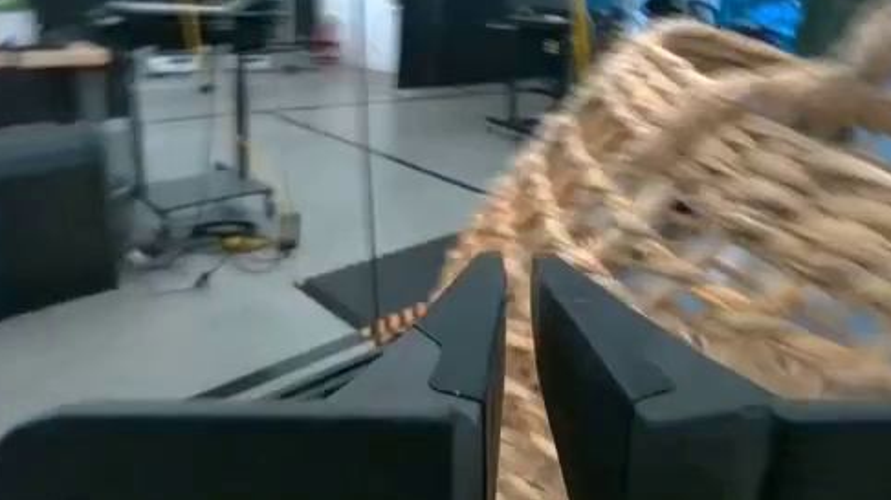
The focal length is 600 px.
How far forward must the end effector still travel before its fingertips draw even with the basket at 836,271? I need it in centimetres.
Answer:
Approximately 2.5 centimetres.
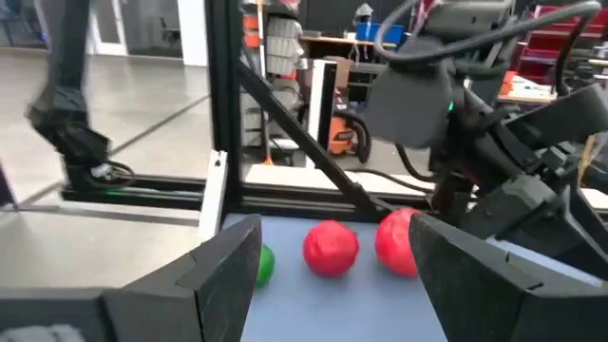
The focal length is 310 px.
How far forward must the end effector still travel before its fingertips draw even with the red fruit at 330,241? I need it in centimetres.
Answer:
Approximately 20.8 centimetres.
